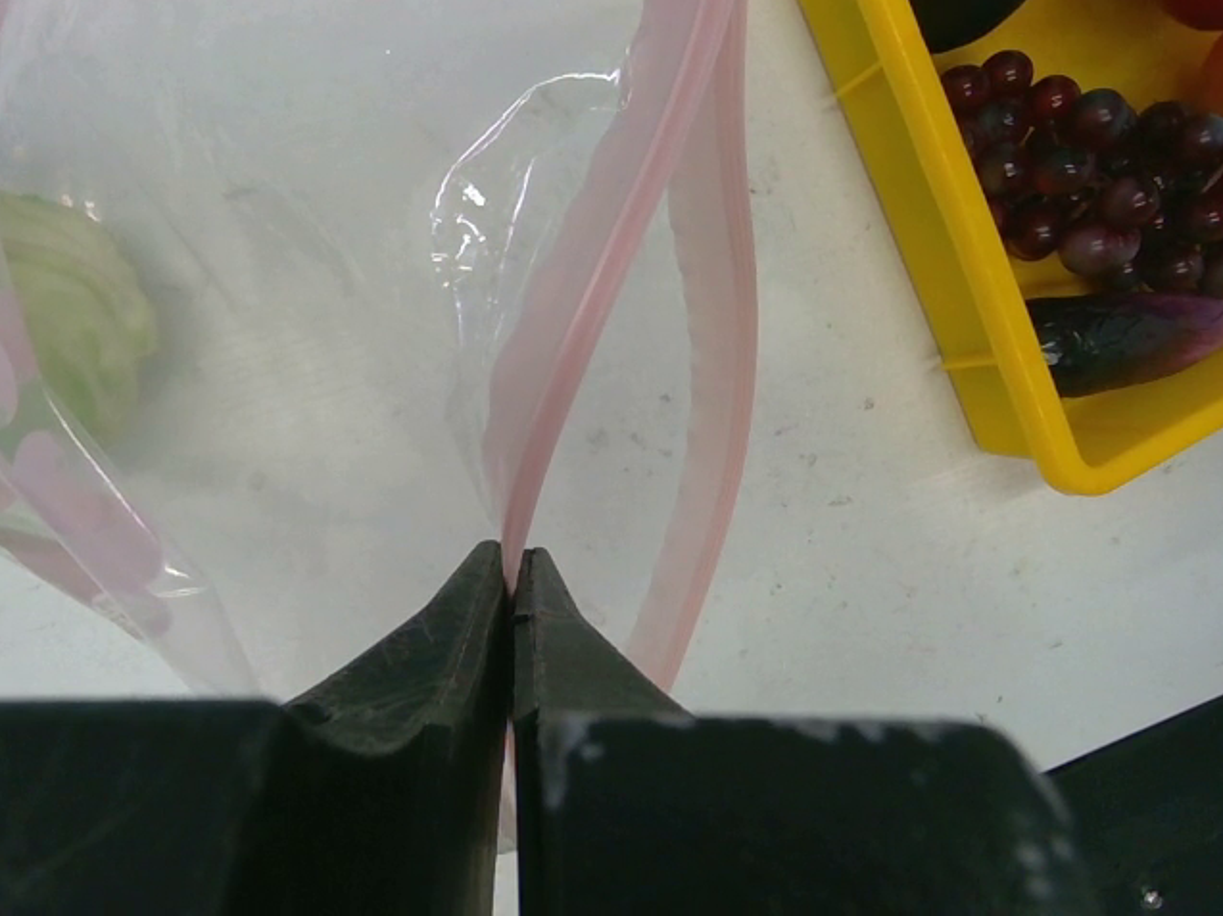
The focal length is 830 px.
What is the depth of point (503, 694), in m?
0.112
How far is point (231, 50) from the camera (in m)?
0.312
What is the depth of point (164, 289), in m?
0.311
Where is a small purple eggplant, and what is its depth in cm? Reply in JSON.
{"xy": [1139, 337], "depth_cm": 34.1}
